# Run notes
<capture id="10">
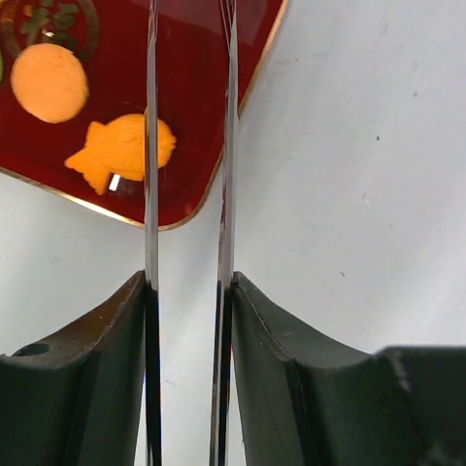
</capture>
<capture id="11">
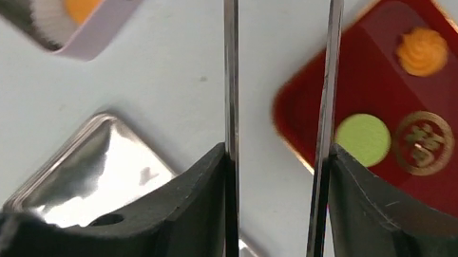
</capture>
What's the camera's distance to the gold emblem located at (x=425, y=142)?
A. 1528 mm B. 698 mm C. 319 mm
C. 319 mm
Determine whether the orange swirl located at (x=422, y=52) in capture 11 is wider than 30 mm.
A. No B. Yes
B. Yes
